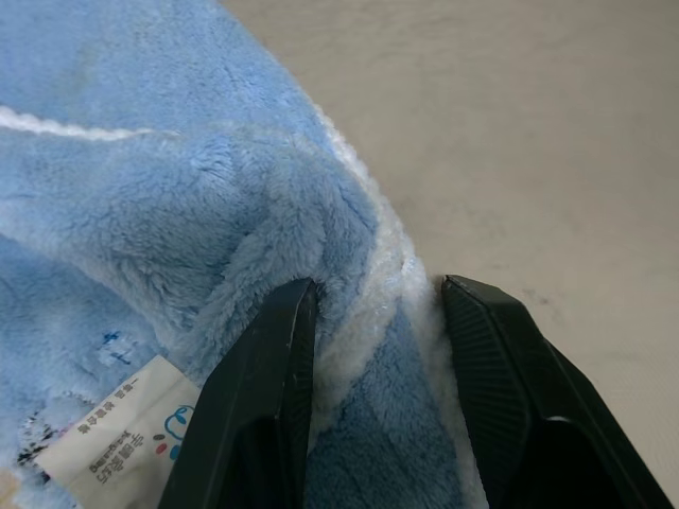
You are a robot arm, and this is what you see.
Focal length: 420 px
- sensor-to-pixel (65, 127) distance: 11.7 cm
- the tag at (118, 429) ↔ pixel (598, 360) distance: 10.5 cm
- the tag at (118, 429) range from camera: 8.4 cm
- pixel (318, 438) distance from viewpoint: 9.0 cm
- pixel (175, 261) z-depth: 9.8 cm
